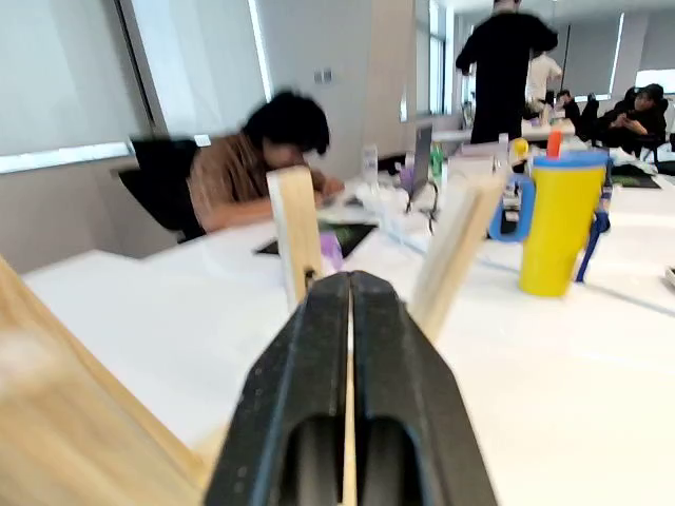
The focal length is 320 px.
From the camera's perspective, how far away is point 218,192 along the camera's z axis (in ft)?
3.276

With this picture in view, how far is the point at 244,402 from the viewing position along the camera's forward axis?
59 millimetres

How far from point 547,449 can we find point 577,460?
21mm

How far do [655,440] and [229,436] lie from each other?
0.365 meters

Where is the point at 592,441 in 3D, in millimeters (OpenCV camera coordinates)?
(209, 144, 267)

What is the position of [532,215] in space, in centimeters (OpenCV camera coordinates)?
(25.8, -7.3, 43.6)

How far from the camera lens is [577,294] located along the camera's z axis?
463mm

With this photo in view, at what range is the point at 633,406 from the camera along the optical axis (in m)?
0.291

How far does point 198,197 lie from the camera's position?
0.973m

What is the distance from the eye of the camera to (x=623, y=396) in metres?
0.302

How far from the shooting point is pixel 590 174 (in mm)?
386

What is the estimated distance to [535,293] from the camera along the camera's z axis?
1.547 feet

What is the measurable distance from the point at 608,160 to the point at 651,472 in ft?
1.153

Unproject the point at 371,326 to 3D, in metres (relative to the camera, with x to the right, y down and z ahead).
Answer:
(0.006, 0.012, 0.066)

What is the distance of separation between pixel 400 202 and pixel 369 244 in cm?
15.3

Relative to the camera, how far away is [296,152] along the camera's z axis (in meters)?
1.048
